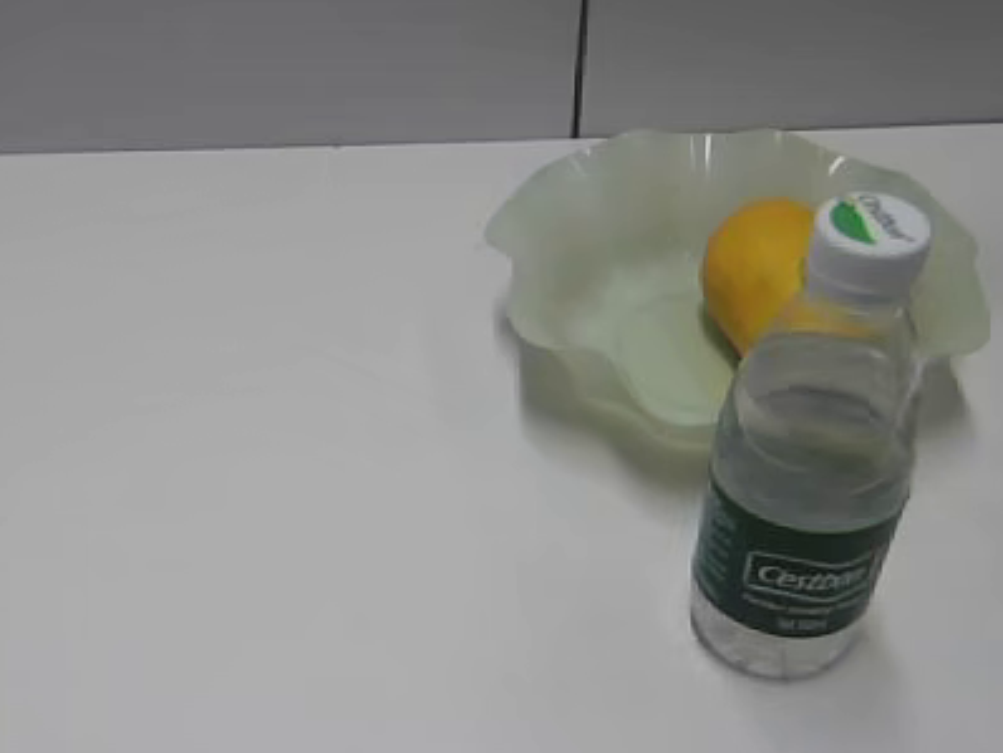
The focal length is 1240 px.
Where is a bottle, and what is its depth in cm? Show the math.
Position in the image: (815, 421)
Endpoints: (721, 417), (912, 451)
Apparent size = √((912 − 721)² + (451 − 417)²) = 194 px
True size ≈ 5.7 cm
Distance = focal length × true size ÷ apparent size = 1240 × 5.7 ÷ 194 = 36.4 cm
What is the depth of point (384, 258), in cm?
61.9
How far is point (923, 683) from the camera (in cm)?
43.9
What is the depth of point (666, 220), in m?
0.601
